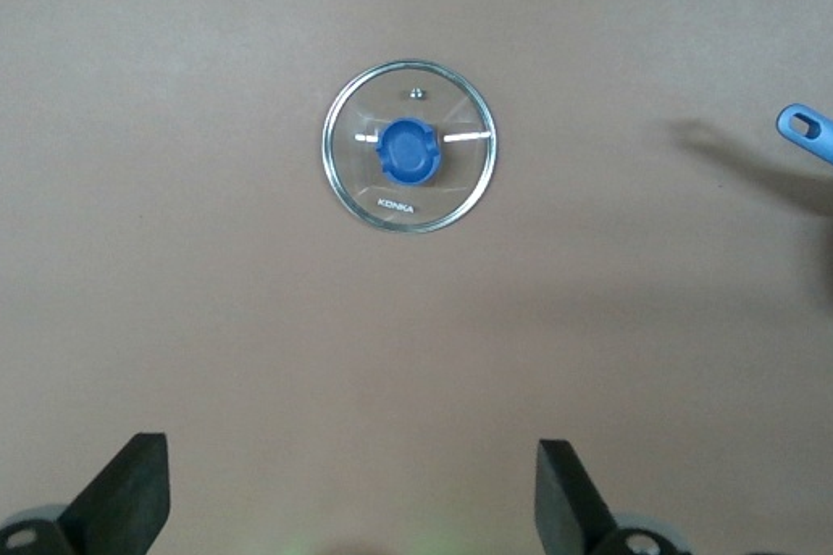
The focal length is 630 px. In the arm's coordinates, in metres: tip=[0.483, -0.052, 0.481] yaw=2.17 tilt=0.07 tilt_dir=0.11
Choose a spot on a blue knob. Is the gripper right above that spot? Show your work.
Blue knob: pixel (407, 144)
Spot straight below the gripper: (399, 227)
Error right in the picture ≈ 0.011 m
Error up in the picture ≈ 0.085 m
Picture right, in the arm's axes = (cos(yaw), sin(yaw)) = (cos(2.17), sin(2.17)) = (-0.564, 0.826)
Picture up, in the arm's axes = (-sin(yaw), cos(yaw)) = (-0.826, -0.564)
Move = error right · picture right + error up · picture up = 0.011 · (-0.564, 0.826) + 0.085 · (-0.826, -0.564) = (-0.076, -0.039) m
Target = tip + move = (0.483, -0.052) + (-0.076, -0.039) = (0.407, -0.091) m
Length of the move = √((-0.076)² + (-0.039)²) = 0.085 m
Lined up (within 0.02 m)? 0.085 ≥ 0.02, so no
